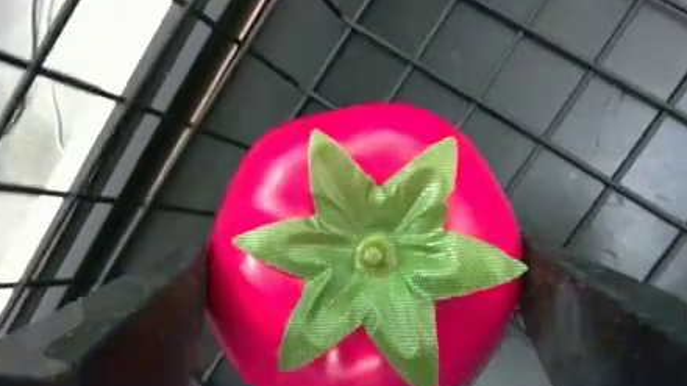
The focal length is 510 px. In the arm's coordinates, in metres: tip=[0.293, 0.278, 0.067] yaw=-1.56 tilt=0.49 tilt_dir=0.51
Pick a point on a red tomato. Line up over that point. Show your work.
Red tomato: pixel (347, 385)
Where the gripper would land: (365, 258)
Gap right in the picture ≈ 0.000 m
Gap up in the picture ≈ -0.022 m
Picture right, in the arm's axes = (cos(yaw), sin(yaw)) = (cos(-1.56), sin(-1.56)) = (0.011, -1.000)
Picture up, in the arm's axes = (-sin(yaw), cos(yaw)) = (1.000, 0.011)
Move = gap right * picture right + gap up * picture up = 0.000 * (0.011, -1.000) + (-0.022) * (1.000, 0.011) = (-0.022, 0.000) m
Target = tip + move = (0.293, 0.278) + (-0.022, 0.000) = (0.271, 0.278) m
Distance to move = sqrt((-0.022)^2 + 0.000^2) = 0.022 m
Lined up already (within 0.02 m)? 0.022 >= 0.02, so no
